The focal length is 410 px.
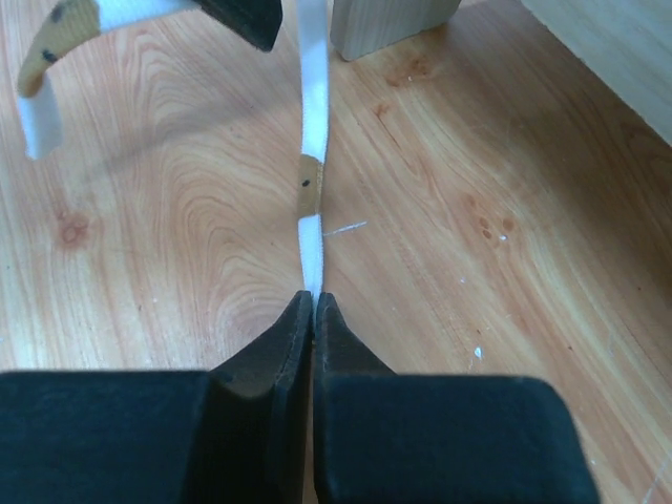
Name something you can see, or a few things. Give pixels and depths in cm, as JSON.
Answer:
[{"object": "desk", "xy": [474, 210], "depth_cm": 17.8}, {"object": "tabbed ribbon", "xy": [310, 104], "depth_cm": 18.5}]

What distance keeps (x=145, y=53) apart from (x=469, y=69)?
16.1 cm

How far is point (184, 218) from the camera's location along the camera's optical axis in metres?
0.16

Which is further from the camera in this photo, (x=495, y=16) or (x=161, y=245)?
(x=495, y=16)

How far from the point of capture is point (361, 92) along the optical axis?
0.20 meters

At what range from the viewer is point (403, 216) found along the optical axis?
6.81 inches

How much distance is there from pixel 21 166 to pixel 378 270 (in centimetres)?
15.1

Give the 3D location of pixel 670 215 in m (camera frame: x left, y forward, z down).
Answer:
(-0.156, 0.187, -0.015)

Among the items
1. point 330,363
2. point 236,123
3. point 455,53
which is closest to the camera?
point 330,363

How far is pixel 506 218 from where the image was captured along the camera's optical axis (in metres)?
0.18

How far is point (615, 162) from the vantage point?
19.6 centimetres

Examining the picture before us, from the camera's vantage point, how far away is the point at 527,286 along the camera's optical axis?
6.55 inches

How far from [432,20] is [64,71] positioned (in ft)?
0.59

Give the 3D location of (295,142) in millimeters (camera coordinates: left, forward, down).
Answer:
(17, 182, -48)

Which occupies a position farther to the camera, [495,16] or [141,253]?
[495,16]

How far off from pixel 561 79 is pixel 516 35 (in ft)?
0.12

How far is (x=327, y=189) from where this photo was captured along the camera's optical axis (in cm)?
17.4

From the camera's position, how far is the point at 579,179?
190 millimetres
